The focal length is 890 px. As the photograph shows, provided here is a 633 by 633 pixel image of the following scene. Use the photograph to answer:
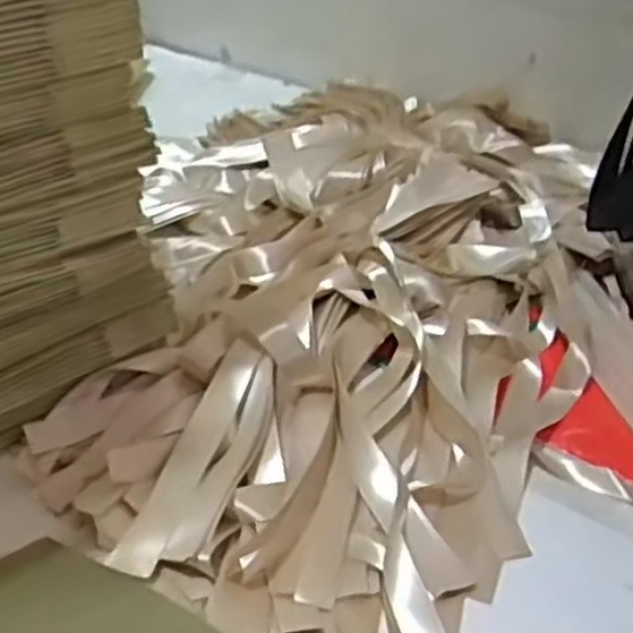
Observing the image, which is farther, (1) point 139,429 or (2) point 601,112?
(2) point 601,112

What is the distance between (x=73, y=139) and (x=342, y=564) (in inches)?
12.57

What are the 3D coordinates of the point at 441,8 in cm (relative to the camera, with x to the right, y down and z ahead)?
(15.5, -37.1, 118.7)

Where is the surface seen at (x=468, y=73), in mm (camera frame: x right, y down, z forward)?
(190, -294, 1179)

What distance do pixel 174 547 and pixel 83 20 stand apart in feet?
1.04

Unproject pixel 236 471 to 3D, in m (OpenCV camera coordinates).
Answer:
(-0.054, 0.106, 0.589)

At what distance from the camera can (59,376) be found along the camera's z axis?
25.71 inches

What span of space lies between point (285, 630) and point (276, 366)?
0.715ft

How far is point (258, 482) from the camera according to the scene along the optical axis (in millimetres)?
597

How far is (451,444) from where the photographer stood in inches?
25.61

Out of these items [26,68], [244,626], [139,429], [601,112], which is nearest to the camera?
[244,626]

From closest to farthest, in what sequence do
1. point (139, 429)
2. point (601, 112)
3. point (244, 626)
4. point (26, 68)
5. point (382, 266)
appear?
point (244, 626) < point (26, 68) < point (139, 429) < point (382, 266) < point (601, 112)

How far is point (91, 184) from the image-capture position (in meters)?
0.59

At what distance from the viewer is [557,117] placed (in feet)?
3.46

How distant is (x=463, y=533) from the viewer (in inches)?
23.02

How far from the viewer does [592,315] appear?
0.79 metres

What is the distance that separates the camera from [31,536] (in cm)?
58.6

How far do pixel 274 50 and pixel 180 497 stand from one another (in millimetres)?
935

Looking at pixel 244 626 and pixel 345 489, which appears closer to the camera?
pixel 244 626

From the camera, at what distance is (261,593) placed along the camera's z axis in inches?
20.64

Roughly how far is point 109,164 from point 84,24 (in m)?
0.08

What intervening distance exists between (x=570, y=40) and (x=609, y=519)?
0.61 meters
